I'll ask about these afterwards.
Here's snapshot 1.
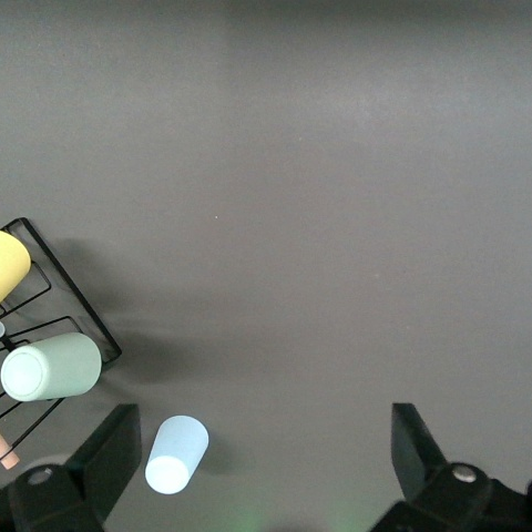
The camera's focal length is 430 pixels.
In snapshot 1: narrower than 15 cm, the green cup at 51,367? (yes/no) yes
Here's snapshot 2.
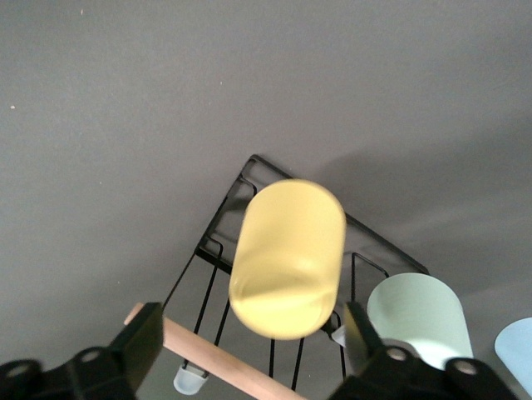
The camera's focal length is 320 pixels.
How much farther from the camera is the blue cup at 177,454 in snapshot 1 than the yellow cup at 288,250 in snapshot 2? 37.5 cm
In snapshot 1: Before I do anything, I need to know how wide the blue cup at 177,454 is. about 6.8 cm
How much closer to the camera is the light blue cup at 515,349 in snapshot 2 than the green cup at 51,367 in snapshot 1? 10.1 cm
